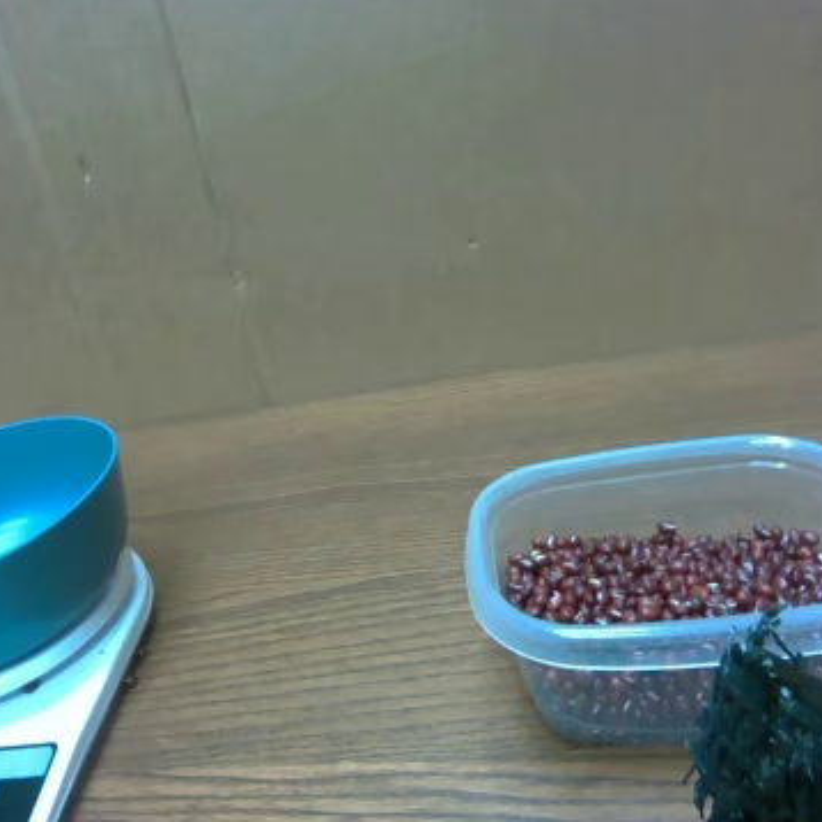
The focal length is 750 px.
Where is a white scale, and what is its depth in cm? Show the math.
Pixel: (53, 694)
Edge pixels: (13, 668), (106, 714)
Apparent size = sqrt((106 - 13)^2 + (714 - 668)^2) = 104 px
True size: about 5.0 cm
Distance = focal length * true size / apparent size = 750 * 5.0 / 104 = 36.1 cm
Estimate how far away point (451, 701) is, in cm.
32.5
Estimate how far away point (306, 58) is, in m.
0.53
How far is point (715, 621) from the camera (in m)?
0.24
